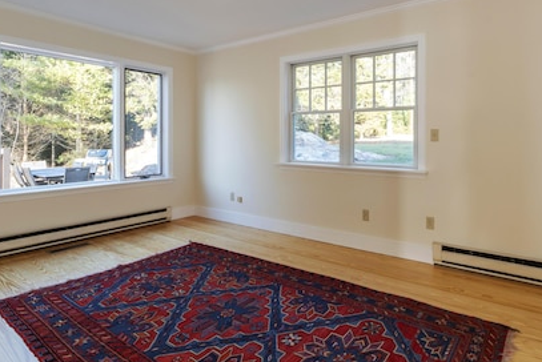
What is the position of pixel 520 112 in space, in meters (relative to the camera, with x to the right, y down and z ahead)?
(2.14, -0.59, 2.85)

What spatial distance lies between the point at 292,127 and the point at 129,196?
2.36m

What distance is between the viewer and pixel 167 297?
292 centimetres

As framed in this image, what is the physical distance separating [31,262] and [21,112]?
1656mm

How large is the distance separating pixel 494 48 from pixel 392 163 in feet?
4.77

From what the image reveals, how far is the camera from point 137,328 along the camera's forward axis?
2499 millimetres

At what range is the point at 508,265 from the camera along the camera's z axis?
3016 millimetres

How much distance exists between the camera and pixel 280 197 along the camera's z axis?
15.5 ft

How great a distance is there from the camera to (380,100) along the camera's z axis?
3784mm

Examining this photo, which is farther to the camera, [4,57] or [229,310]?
[4,57]

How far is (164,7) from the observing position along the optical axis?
12.1ft

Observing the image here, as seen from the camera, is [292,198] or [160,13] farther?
[292,198]

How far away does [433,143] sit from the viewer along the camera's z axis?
335cm

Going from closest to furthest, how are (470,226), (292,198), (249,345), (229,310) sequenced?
(249,345)
(229,310)
(470,226)
(292,198)

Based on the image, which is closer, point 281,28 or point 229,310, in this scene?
point 229,310

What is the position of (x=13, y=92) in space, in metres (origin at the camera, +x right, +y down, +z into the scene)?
(-2.79, -0.99, 4.13)

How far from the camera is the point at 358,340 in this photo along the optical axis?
87.9 inches

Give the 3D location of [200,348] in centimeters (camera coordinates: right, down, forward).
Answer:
(-40, 96, 225)

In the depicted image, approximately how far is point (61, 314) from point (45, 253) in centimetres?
171

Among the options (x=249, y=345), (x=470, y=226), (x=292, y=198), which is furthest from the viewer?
(x=292, y=198)

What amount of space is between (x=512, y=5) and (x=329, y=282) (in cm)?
284

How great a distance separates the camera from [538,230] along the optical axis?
2.86m

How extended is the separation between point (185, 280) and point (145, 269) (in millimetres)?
500
